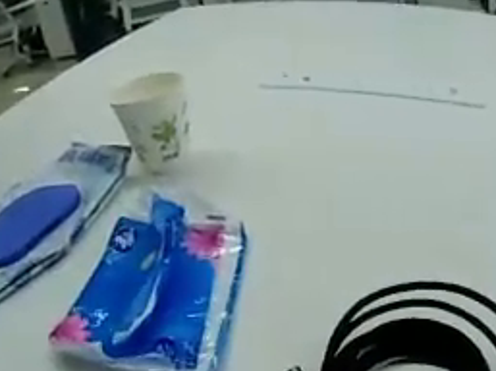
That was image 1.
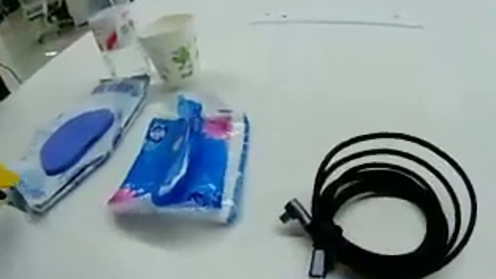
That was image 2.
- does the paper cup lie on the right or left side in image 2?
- Left
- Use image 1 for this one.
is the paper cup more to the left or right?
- Left
